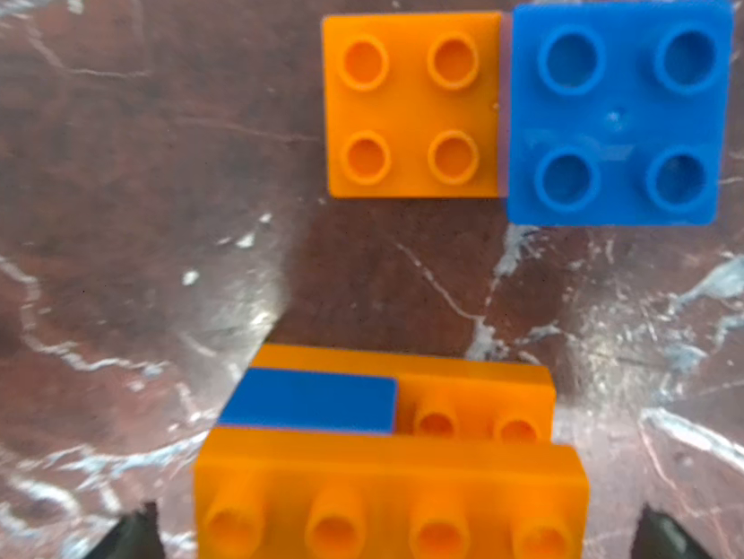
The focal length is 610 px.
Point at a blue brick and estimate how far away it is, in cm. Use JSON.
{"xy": [612, 71], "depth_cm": 8.9}
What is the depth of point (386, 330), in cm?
13.3
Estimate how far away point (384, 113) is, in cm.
11.2
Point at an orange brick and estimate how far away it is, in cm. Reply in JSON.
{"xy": [409, 67], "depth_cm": 11.0}
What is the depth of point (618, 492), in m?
0.14
